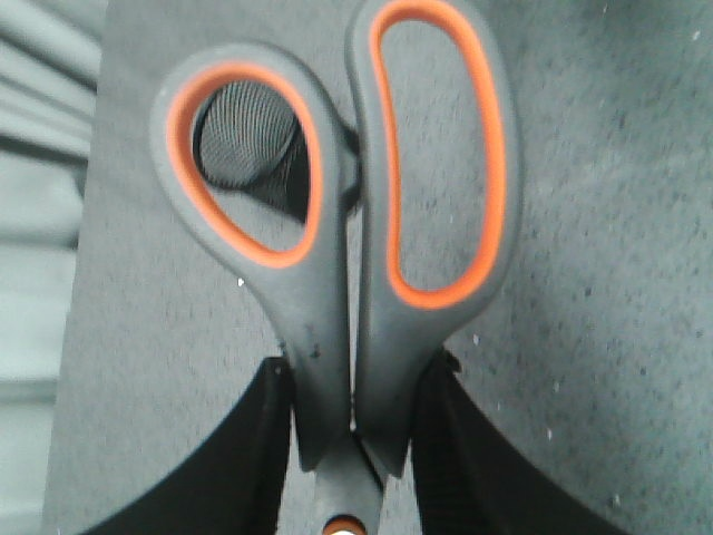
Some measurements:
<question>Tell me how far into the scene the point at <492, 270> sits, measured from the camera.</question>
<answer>About 10.9 centimeters</answer>
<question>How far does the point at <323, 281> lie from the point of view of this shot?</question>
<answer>About 10.7 centimeters</answer>
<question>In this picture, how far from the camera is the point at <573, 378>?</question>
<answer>About 29.6 centimeters</answer>
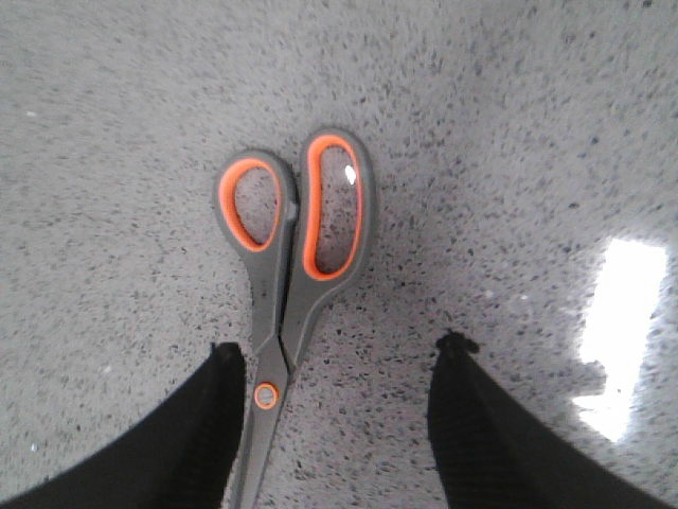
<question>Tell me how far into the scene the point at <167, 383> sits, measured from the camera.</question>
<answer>About 24.9 centimeters</answer>
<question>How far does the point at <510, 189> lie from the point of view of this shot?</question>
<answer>About 21.3 centimeters</answer>
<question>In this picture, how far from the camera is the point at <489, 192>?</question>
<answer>About 21.5 centimeters</answer>
